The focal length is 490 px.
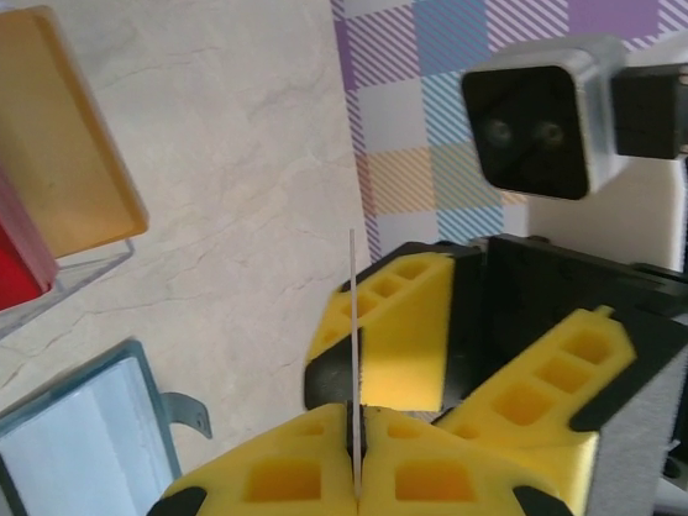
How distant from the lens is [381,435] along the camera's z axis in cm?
7.7

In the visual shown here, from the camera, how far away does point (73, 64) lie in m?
0.174

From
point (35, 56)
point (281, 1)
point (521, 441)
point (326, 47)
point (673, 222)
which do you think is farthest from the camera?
point (326, 47)

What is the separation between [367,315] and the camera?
147 millimetres

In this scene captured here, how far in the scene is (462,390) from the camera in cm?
17.9

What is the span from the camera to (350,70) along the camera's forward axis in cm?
64.6

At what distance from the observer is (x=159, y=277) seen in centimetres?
31.2

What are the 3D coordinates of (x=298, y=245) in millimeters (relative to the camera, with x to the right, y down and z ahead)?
(-44, -13, 472)

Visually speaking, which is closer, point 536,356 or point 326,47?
point 536,356

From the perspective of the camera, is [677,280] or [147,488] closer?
[677,280]

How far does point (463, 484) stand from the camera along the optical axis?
0.069m

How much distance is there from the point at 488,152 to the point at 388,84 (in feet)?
1.709

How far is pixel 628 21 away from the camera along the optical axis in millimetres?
515

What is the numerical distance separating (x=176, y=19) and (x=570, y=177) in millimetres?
299

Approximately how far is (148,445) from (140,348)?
0.186 feet

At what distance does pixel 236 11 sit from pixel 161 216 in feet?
0.630

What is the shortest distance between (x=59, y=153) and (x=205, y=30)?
0.712ft

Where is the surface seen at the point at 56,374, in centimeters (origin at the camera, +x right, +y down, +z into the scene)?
(-14.6, 5.9, 24.8)

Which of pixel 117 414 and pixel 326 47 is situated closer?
pixel 117 414

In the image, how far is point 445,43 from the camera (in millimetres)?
592

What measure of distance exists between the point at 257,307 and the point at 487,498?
0.359 m

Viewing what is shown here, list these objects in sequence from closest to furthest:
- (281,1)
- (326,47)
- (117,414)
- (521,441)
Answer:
1. (521,441)
2. (117,414)
3. (281,1)
4. (326,47)

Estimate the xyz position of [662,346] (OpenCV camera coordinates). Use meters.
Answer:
(0.070, 0.020, 0.105)
